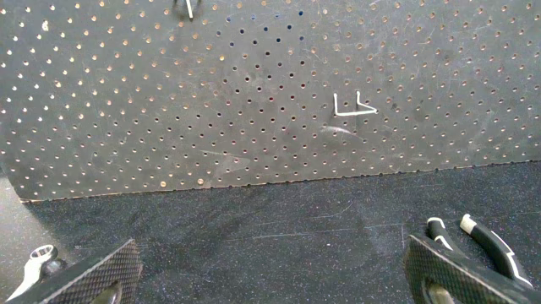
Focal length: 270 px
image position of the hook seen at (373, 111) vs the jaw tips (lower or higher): higher
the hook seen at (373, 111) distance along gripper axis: 0.263 m
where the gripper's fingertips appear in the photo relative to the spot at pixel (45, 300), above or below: above
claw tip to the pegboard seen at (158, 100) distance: 0.287 m
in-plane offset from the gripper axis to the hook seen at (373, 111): right by 0.117 m / down by 0.031 m
